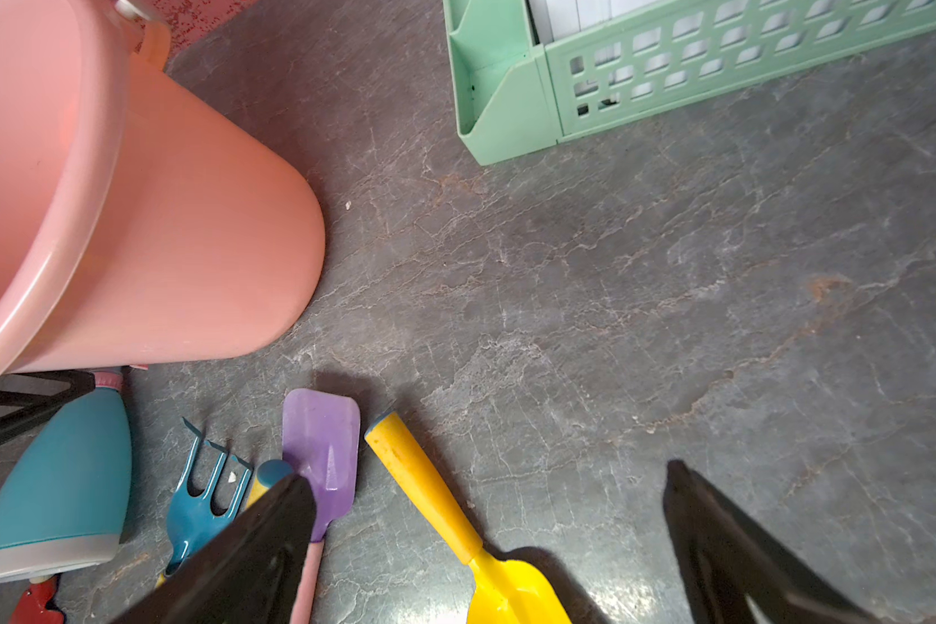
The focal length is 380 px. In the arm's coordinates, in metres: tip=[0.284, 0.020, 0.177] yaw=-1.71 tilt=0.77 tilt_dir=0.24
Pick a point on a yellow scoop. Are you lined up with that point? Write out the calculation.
Yellow scoop: pixel (515, 594)
Going straight down, the gripper lands at: (571, 424)
Gap right in the picture ~ -0.038 m
Gap up in the picture ~ -0.095 m
Picture right, in the arm's axes = (cos(yaw), sin(yaw)) = (cos(-1.71), sin(-1.71)) = (-0.139, -0.990)
Picture up, in the arm's axes = (-sin(yaw), cos(yaw)) = (0.990, -0.139)
Move = gap right * picture right + gap up * picture up = -0.038 * (-0.139, -0.990) + (-0.095) * (0.990, -0.139) = (-0.089, 0.051) m
New position = tip + move = (0.284, 0.020) + (-0.089, 0.051) = (0.195, 0.071) m
Distance to move = sqrt((-0.089)**2 + 0.051**2) = 0.103 m
Lined up (within 0.02 m)? 0.103 >= 0.02, so no
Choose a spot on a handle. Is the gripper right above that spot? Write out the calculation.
Handle: pixel (391, 442)
Going straight down, the gripper lands at: (571, 424)
Gap right in the picture ~ -0.114 m
Gap up in the picture ~ -0.012 m
Picture right, in the arm's axes = (cos(yaw), sin(yaw)) = (cos(-1.71), sin(-1.71)) = (-0.139, -0.990)
Picture up, in the arm's axes = (-sin(yaw), cos(yaw)) = (0.990, -0.139)
Move = gap right * picture right + gap up * picture up = -0.114 * (-0.139, -0.990) + (-0.012) * (0.990, -0.139) = (0.004, 0.115) m
New position = tip + move = (0.284, 0.020) + (0.004, 0.115) = (0.288, 0.135) m
Distance to move = sqrt(0.004**2 + 0.115**2) = 0.115 m
Lined up (within 0.02 m)? 0.115 >= 0.02, so no
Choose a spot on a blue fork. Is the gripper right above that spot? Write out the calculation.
Blue fork: pixel (193, 524)
Going straight down, the gripper lands at: (571, 424)
Gap right in the picture ~ -0.323 m
Gap up in the picture ~ -0.089 m
Picture right, in the arm's axes = (cos(yaw), sin(yaw)) = (cos(-1.71), sin(-1.71)) = (-0.139, -0.990)
Picture up, in the arm's axes = (-sin(yaw), cos(yaw)) = (0.990, -0.139)
Move = gap right * picture right + gap up * picture up = -0.323 * (-0.139, -0.990) + (-0.089) * (0.990, -0.139) = (-0.043, 0.332) m
New position = tip + move = (0.284, 0.020) + (-0.043, 0.332) = (0.241, 0.352) m
Distance to move = sqrt((-0.043)**2 + 0.332**2) = 0.335 m
Lined up (within 0.02 m)? 0.335 >= 0.02, so no
